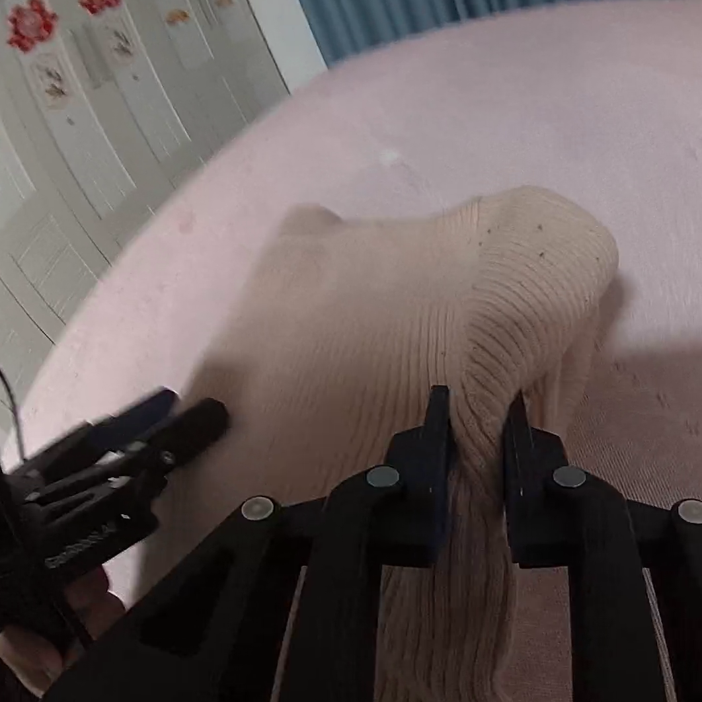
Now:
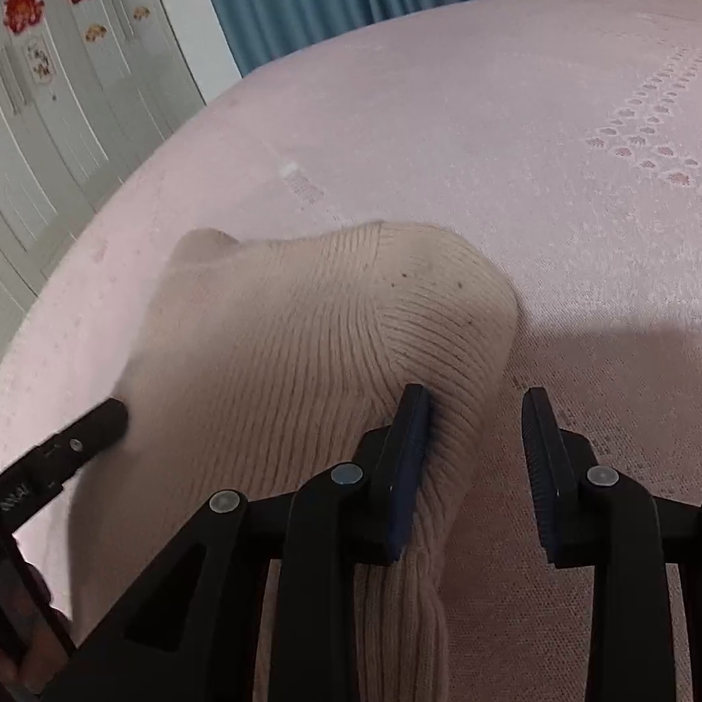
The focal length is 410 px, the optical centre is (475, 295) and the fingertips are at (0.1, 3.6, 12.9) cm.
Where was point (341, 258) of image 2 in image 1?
[453, 239]
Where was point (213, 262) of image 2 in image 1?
[320, 237]
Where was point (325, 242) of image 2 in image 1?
[436, 225]
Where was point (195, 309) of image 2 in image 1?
[300, 280]
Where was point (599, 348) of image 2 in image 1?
[692, 341]
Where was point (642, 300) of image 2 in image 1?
out of view
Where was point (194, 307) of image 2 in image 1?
[300, 277]
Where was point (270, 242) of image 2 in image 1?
[378, 222]
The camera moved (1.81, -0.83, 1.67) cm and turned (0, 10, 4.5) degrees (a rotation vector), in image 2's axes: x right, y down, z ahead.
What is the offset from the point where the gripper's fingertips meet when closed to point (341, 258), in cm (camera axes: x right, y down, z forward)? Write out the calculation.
In image 1: (453, 239)
Lens distortion: too large to triangulate
Estimated depth ≈ 18.4 cm
Right of the camera ≈ -6.3 cm
Down from the camera ≈ -1.7 cm
Offset = (right, down, depth) - fingertips = (-6.3, -1.7, 18.4) - (0.1, 3.6, 12.9) = (-6.4, -5.3, 5.5) cm
Between the fingers? no
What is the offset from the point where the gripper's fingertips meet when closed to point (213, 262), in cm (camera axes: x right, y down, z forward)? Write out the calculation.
In image 1: (320, 237)
Lens distortion: too large to triangulate
Estimated depth ≈ 21.5 cm
Right of the camera ≈ -16.2 cm
Down from the camera ≈ -2.0 cm
Offset = (right, down, depth) - fingertips = (-16.2, -2.0, 21.5) - (0.1, 3.6, 12.9) = (-16.3, -5.6, 8.6) cm
Between the fingers? no
